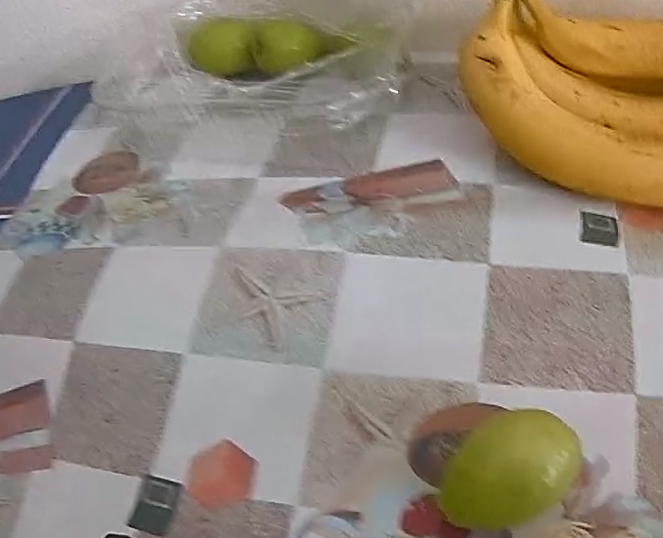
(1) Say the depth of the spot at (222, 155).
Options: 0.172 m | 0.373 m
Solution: 0.373 m
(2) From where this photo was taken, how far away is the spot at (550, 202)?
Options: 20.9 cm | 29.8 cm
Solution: 29.8 cm
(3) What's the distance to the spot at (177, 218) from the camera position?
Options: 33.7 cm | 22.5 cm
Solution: 33.7 cm
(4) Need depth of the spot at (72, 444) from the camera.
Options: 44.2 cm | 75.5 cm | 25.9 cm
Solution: 25.9 cm
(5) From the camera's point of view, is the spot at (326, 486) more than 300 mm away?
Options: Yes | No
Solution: No
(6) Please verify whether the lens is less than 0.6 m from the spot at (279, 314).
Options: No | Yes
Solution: Yes
